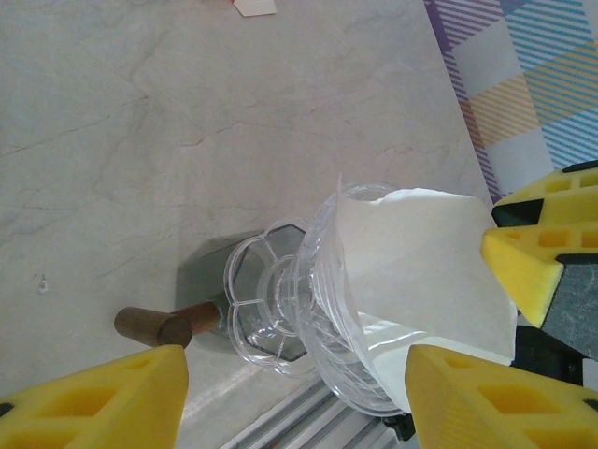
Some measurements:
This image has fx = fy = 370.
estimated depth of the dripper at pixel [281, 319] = 210 mm
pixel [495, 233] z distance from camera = 154 mm
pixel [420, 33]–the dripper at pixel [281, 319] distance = 524 mm
